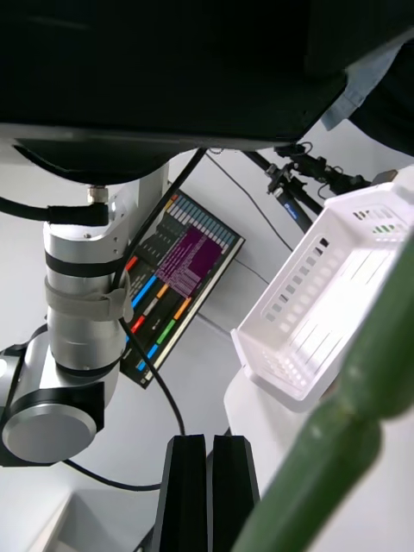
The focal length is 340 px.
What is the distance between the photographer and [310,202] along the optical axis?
43.79 inches

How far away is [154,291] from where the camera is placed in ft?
6.571

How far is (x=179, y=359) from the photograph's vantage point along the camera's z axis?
235.7 cm

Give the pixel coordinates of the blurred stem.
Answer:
(345,431)

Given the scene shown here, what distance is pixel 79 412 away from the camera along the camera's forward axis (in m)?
0.295

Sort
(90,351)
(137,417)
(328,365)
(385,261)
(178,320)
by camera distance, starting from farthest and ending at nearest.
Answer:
(137,417) → (178,320) → (385,261) → (328,365) → (90,351)

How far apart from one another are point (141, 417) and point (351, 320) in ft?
7.119

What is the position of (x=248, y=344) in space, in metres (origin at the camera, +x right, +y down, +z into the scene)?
(0.093, 0.136, 0.686)

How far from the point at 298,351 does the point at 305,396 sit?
0.176 meters

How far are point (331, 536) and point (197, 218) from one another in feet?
6.288

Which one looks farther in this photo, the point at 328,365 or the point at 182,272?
the point at 182,272

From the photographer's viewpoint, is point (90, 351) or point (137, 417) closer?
point (90, 351)

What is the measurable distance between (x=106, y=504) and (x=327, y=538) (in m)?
2.707

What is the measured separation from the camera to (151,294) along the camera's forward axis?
199.6cm

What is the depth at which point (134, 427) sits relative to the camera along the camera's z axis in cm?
241.8

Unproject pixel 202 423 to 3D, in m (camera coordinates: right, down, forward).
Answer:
(-0.002, 1.058, 2.449)

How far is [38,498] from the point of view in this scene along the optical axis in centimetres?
247.3

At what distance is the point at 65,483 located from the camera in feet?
8.104
